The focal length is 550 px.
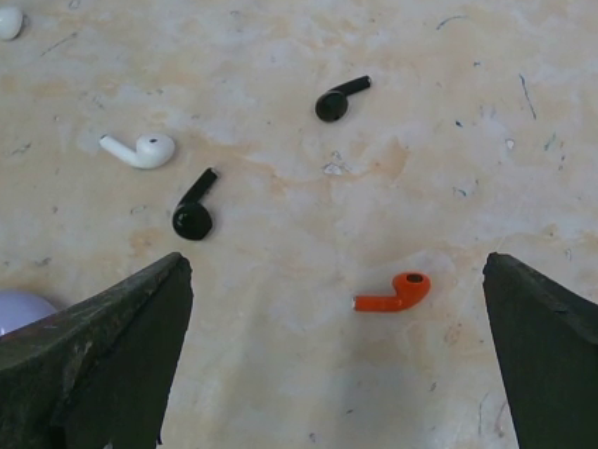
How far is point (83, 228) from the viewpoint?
24.3 cm

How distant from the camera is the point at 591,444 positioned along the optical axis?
84mm

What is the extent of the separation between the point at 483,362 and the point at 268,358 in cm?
8.7

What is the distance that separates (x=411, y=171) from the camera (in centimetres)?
24.6

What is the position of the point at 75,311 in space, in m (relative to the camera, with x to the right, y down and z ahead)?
(-0.041, 0.016, 0.107)

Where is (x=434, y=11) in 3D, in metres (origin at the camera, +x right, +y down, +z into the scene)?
(0.069, -0.109, 0.271)

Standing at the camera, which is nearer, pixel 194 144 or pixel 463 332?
pixel 463 332

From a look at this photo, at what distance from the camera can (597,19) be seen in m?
0.267

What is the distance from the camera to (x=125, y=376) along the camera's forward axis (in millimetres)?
109

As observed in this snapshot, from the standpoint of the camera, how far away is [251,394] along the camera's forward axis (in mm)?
221

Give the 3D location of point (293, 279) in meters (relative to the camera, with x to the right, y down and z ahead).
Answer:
(-0.002, 0.023, 0.234)

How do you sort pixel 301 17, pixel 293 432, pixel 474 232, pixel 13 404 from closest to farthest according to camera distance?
pixel 13 404
pixel 293 432
pixel 474 232
pixel 301 17

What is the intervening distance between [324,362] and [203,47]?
15.8 centimetres

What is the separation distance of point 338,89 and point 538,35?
10.9 cm

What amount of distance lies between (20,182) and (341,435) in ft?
0.566

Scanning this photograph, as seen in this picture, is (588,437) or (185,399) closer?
(588,437)

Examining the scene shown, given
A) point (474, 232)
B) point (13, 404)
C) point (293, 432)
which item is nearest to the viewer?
point (13, 404)

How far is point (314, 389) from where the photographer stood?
0.724 feet

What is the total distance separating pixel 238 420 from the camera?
0.718 feet

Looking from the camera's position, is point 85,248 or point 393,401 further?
point 85,248

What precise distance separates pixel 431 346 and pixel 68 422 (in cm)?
16.3

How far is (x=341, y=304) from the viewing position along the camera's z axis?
0.230m

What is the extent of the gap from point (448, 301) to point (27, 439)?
18.0 cm
